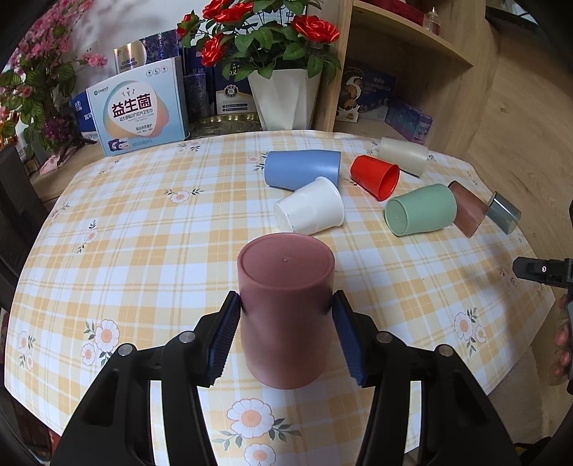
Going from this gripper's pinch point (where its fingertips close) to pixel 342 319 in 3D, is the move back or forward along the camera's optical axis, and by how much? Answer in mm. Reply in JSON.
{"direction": "back", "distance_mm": 35}

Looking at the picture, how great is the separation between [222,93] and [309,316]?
0.708 m

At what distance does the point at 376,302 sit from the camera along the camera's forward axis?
21.7 centimetres

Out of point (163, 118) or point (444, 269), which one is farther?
point (163, 118)

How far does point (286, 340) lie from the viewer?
105 mm

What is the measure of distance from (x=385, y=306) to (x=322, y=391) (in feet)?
0.369

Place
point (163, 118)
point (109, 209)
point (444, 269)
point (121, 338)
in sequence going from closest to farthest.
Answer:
point (121, 338) → point (444, 269) → point (109, 209) → point (163, 118)

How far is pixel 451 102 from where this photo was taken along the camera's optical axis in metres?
0.432

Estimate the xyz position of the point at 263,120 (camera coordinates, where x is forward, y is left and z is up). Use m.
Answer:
(0.473, 0.052, 0.282)

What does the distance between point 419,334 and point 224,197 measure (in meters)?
0.310

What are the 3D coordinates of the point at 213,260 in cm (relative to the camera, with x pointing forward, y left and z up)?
(23.9, 8.0, -2.5)

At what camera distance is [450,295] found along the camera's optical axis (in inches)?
8.77

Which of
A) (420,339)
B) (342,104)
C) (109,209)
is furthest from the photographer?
(342,104)

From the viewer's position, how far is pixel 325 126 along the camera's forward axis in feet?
1.484

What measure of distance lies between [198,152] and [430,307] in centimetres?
46.8

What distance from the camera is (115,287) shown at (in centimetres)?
20.0

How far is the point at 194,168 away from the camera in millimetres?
360

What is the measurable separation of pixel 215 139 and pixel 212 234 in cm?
28.1

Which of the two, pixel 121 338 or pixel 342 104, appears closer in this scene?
pixel 121 338

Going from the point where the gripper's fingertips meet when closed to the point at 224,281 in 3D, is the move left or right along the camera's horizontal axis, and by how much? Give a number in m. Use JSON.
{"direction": "left", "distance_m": 0.063}

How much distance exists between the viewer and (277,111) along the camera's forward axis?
0.427 meters

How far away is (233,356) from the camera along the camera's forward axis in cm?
17.3

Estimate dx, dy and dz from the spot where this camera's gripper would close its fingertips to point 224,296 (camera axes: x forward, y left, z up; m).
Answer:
(0.081, 0.061, -0.024)

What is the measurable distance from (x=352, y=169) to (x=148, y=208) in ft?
1.084

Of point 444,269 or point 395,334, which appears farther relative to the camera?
point 444,269

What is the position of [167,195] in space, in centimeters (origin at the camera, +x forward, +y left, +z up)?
(30.7, 18.5, 6.6)

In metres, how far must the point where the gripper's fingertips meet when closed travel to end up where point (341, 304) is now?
0.040
